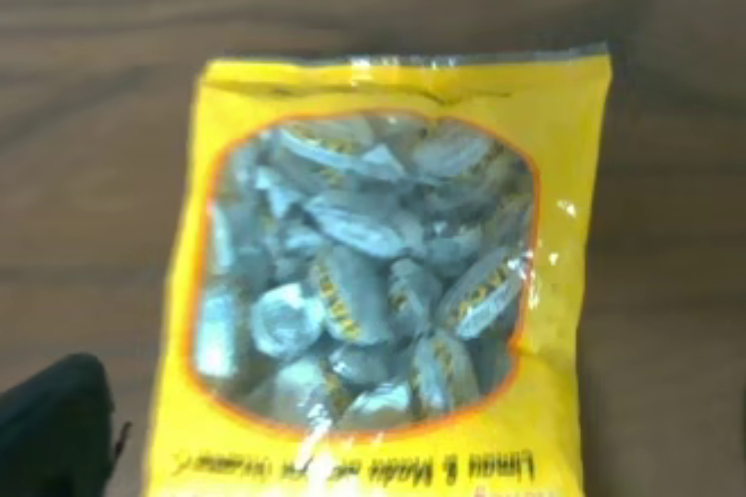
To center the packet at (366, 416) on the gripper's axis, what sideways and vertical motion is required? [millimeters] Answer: left by 11 mm, down by 48 mm
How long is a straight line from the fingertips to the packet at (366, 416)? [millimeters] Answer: around 69 mm
